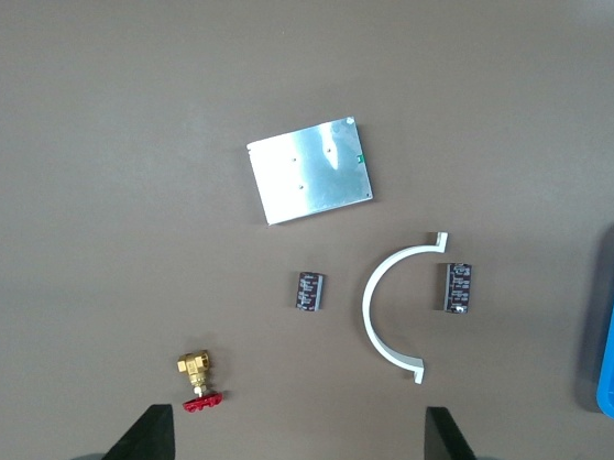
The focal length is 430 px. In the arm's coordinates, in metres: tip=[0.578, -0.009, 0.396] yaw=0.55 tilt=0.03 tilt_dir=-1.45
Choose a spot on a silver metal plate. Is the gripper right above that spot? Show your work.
Silver metal plate: at (308, 170)
Going straight down, the gripper lands at: (322, 282)
Error right in the image ≈ -0.013 m
Error up in the image ≈ 0.138 m
Image right, in the arm's axes = (cos(yaw), sin(yaw)) = (cos(0.55), sin(0.55)) = (0.853, 0.523)
Image up, in the arm's axes = (-sin(yaw), cos(yaw)) = (-0.523, 0.853)
Move = error right × image right + error up × image up = -0.013 × (0.853, 0.523) + 0.138 × (-0.523, 0.853) = (-0.083, 0.111) m
Target = tip + move = (0.578, -0.009) + (-0.083, 0.111) = (0.495, 0.102) m
Distance to move = √((-0.083)² + 0.111²) = 0.139 m
Lined up (within 0.02 m)? 0.139 ≥ 0.02, so no
